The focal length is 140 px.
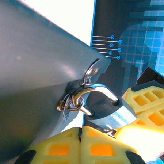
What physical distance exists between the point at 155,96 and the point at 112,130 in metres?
0.051

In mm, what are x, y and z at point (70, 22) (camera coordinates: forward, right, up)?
(397, -33, 167)

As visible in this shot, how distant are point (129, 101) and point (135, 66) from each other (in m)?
0.601

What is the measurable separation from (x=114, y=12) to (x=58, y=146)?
71.4cm

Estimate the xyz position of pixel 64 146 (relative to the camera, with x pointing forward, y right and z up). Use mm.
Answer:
(70, -9, -32)

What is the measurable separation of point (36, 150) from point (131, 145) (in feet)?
0.246

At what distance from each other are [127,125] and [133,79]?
622 mm

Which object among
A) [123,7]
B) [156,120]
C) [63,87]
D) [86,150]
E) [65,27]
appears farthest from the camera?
[123,7]

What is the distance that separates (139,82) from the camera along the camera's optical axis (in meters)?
0.176

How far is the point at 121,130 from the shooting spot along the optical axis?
0.336ft

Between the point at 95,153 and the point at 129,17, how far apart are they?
70.1 centimetres

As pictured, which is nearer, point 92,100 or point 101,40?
point 101,40

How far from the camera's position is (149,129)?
100mm

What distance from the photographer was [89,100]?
0.756m

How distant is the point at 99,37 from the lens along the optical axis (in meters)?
0.701

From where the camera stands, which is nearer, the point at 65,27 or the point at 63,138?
the point at 63,138

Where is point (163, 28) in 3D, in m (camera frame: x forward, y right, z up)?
(0.618, 0.351, 0.232)

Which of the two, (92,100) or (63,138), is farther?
(92,100)

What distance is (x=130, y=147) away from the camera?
0.213 ft

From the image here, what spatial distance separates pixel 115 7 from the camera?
0.662 metres

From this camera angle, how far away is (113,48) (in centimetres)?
69.1

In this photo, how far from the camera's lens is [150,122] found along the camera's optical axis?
10.4 centimetres

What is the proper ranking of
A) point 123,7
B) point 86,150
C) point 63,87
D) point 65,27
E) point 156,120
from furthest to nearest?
point 123,7
point 65,27
point 156,120
point 63,87
point 86,150
